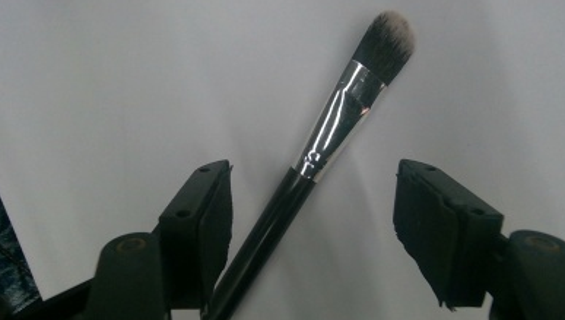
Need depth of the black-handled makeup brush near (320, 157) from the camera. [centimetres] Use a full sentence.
Seen from the camera, the black-handled makeup brush near (320, 157) lies at a depth of 12.0cm.
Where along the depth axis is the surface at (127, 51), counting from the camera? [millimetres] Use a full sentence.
The z-distance from the camera to the surface at (127, 51) is 131mm.
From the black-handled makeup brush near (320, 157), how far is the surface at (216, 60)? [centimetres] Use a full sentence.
The direct distance between the black-handled makeup brush near (320, 157) and the surface at (216, 60) works out to 5.7cm.
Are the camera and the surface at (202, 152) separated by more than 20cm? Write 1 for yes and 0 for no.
0
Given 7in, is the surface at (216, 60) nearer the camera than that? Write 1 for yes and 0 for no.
1
